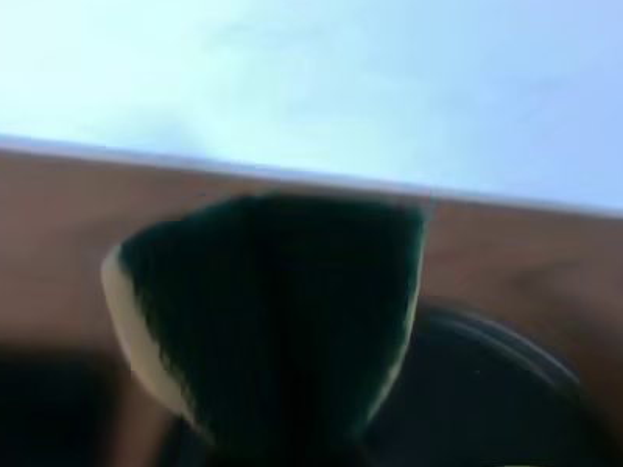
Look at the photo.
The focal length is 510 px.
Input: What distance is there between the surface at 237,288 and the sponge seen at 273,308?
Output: Roughly 0.007 m.
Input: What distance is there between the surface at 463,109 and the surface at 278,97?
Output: Roughly 0.161 m.
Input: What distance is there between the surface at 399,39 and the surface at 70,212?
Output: Roughly 0.309 m.
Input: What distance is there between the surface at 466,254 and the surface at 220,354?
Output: Roughly 0.452 m.
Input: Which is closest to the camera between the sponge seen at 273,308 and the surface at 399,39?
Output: The sponge seen at 273,308 is nearer the lens.
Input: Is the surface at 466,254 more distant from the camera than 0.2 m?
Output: Yep.
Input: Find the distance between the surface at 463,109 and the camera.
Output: I'd say 0.451 m.
